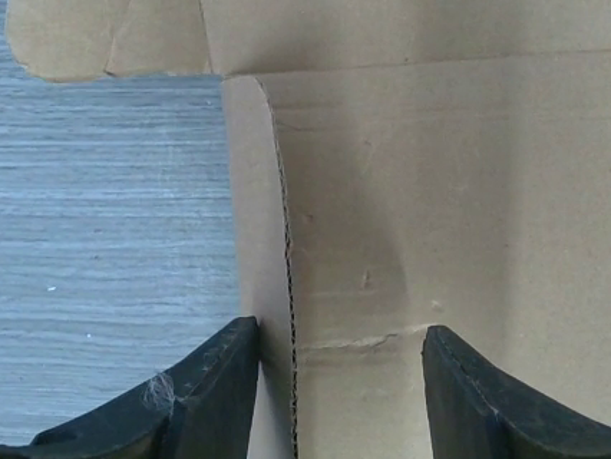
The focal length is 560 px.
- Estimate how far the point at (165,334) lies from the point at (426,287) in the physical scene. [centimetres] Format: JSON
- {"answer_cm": 9.8}
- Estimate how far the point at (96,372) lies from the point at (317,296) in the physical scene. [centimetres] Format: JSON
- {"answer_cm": 9.6}
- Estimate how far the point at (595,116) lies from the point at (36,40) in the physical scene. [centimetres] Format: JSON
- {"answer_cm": 17.3}
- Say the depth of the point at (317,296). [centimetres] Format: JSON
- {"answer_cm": 19.5}
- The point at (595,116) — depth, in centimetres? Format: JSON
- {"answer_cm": 17.0}
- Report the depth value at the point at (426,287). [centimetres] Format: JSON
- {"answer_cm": 19.5}
